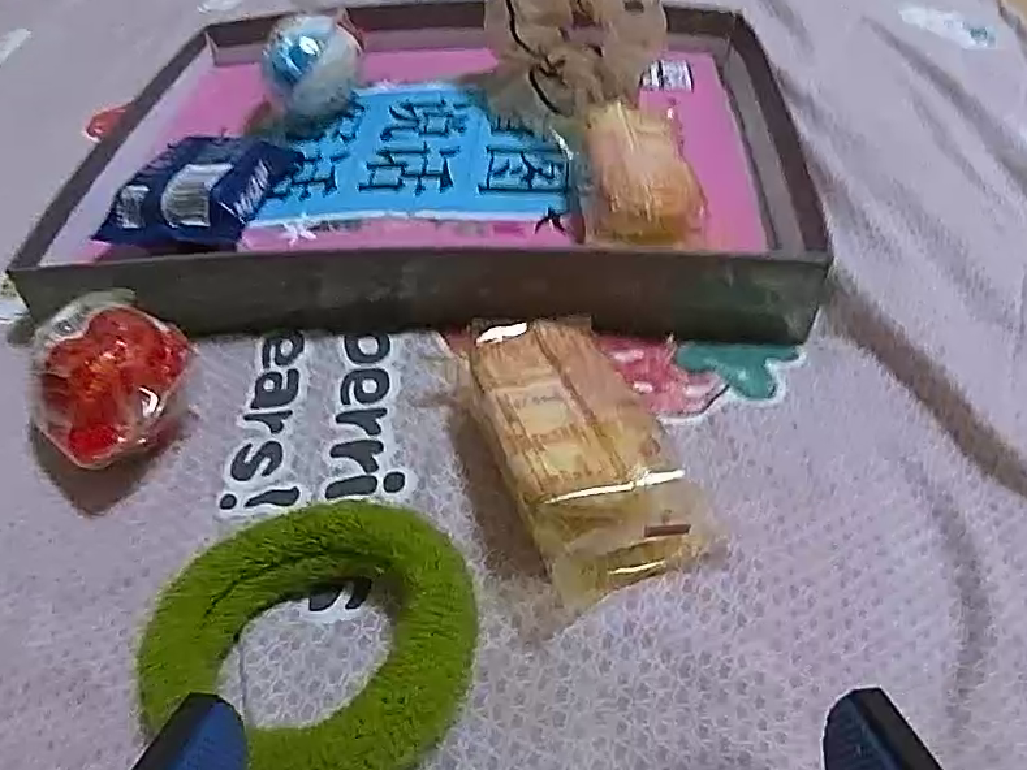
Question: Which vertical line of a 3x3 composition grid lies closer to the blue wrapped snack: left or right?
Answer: left

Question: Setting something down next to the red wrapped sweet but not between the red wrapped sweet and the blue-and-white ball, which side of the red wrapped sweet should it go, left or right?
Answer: left

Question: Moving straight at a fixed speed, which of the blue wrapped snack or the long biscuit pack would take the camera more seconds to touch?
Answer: the blue wrapped snack

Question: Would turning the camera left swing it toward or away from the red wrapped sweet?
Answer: toward

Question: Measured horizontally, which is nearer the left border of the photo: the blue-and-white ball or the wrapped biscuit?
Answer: the blue-and-white ball

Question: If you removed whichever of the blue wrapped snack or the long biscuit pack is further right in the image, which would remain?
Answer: the blue wrapped snack

